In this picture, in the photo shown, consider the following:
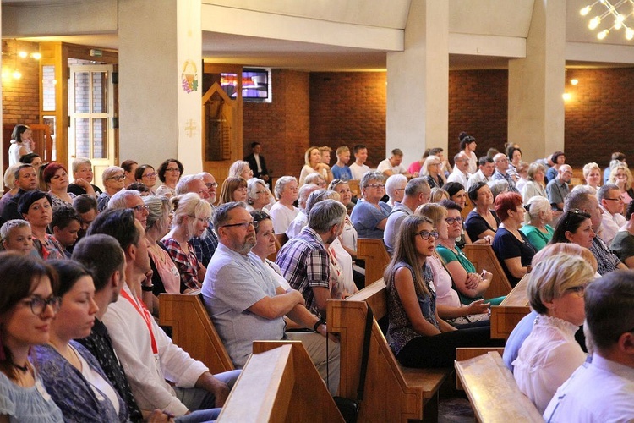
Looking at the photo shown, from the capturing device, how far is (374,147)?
20734mm

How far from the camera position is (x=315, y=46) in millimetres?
13648

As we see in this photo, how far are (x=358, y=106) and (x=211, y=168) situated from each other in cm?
579

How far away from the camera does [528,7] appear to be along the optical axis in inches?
653

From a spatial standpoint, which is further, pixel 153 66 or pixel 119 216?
pixel 153 66

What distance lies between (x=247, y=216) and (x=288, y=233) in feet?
8.62

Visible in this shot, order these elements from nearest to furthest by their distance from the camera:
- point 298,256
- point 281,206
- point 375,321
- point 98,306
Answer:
1. point 98,306
2. point 375,321
3. point 298,256
4. point 281,206

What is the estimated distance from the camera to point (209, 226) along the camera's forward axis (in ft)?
20.5

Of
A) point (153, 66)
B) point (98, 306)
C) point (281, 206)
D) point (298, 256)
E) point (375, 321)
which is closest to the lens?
point (98, 306)

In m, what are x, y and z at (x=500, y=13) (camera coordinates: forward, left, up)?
(16.06, -3.27, 3.55)

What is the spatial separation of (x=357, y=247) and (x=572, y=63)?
13243mm

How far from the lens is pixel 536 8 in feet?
54.7

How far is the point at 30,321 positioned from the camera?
2.20 meters

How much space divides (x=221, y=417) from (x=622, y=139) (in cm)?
1900

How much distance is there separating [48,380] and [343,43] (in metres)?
11.7

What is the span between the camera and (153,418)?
3018 mm

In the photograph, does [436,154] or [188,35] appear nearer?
[188,35]

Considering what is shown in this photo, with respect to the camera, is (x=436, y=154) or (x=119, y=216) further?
(x=436, y=154)

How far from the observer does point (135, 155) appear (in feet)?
34.9

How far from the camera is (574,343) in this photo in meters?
3.06

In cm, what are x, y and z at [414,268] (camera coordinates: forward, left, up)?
(466, -51, -30)

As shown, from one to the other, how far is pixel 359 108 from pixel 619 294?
18.4 metres

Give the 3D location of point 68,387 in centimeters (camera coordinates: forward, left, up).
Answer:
(250, 69, -49)
